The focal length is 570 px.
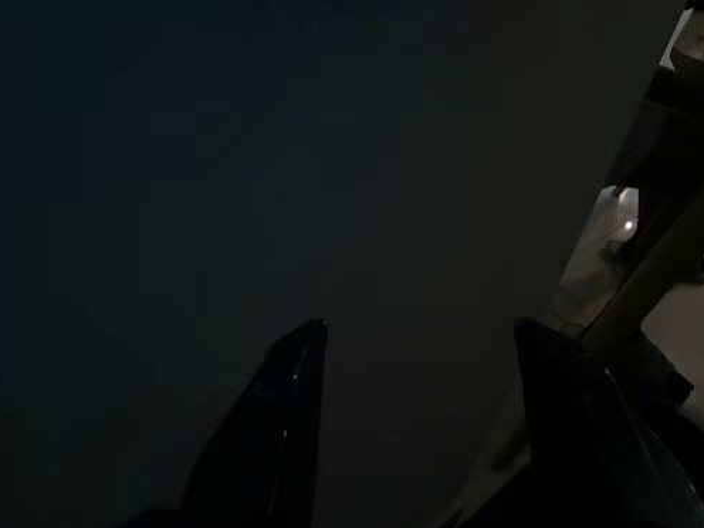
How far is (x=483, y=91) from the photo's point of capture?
0.303 metres

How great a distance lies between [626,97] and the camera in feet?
1.445

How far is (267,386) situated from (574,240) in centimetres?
50.9

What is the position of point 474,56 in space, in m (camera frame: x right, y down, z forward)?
(0.061, -0.103, 0.281)

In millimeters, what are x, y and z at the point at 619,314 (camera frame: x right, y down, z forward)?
(405, 76, 839)

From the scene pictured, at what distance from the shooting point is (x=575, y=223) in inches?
20.32

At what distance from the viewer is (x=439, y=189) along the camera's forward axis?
0.328 metres

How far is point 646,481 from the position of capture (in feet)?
0.224

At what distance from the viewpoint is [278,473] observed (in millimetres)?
74

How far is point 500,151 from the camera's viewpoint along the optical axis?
1.145 feet

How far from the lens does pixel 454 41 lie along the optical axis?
26.5 centimetres

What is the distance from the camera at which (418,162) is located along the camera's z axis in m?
0.300

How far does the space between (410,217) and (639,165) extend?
0.685 metres

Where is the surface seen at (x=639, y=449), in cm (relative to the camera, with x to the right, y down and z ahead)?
(3.8, 2.4, 7.2)
